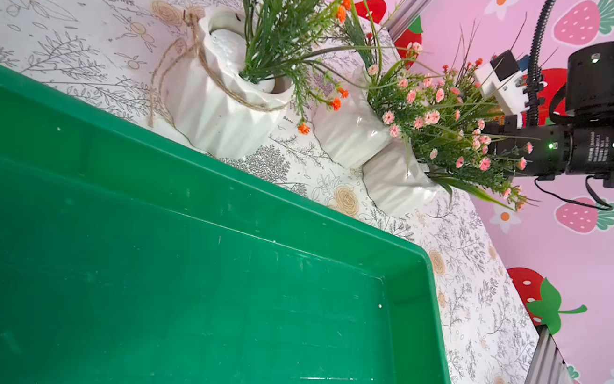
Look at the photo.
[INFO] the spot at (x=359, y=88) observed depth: 35.8cm
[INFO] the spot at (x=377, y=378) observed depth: 28.3cm
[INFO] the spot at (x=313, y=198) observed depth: 35.0cm
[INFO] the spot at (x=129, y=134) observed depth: 20.5cm
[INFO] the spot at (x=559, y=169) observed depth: 30.6cm
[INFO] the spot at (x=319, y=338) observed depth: 27.1cm
